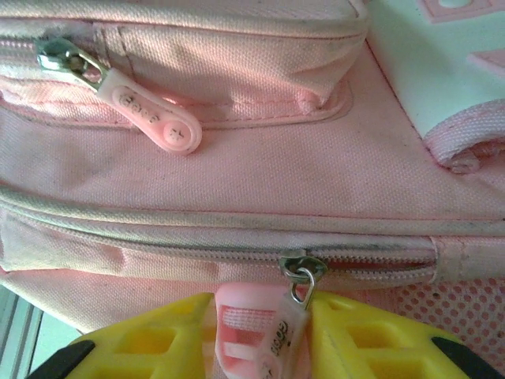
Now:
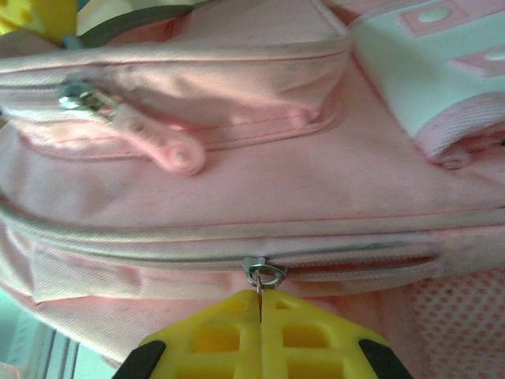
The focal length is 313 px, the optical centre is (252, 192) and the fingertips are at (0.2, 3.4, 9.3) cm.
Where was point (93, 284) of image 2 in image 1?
[71, 258]
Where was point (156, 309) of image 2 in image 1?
[138, 287]
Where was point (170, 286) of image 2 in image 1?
[154, 266]
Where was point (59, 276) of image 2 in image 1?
[33, 247]
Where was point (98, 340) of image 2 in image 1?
[72, 315]
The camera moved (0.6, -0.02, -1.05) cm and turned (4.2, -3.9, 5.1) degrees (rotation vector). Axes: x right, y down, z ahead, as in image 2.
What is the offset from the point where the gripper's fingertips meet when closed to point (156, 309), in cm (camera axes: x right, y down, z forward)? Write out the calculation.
In image 1: (138, 287)
Lens distortion: small, but the parallax is too slight for a reliable depth
Depth by eye ≈ 10.9 cm
Right of the camera = (x − centre x) × depth ÷ focal length = (156 − 252) × 10.9 ÷ 313 = -3.3 cm
Down from the camera = (y − centre y) × depth ÷ focal length = (309 − 192) × 10.9 ÷ 313 = 4.1 cm
Offset = (right, down, depth) − fingertips = (-3.3, 4.1, 10.9) − (0.2, 3.4, 9.3) = (-3.5, 0.7, 1.6) cm
Would the fingertips close on that exact spot? maybe
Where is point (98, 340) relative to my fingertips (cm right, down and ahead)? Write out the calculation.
In image 1: (72, 315)
Lens distortion: too large to triangulate
Depth by eye ≈ 11.4 cm
Right of the camera = (x − centre x) × depth ÷ focal length = (98 − 252) × 11.4 ÷ 313 = -5.6 cm
Down from the camera = (y − centre y) × depth ÷ focal length = (340 − 192) × 11.4 ÷ 313 = 5.4 cm
Offset = (right, down, depth) − fingertips = (-5.6, 5.4, 11.4) − (0.2, 3.4, 9.3) = (-5.8, 2.0, 2.1) cm
Would the fingertips close on that exact spot? no
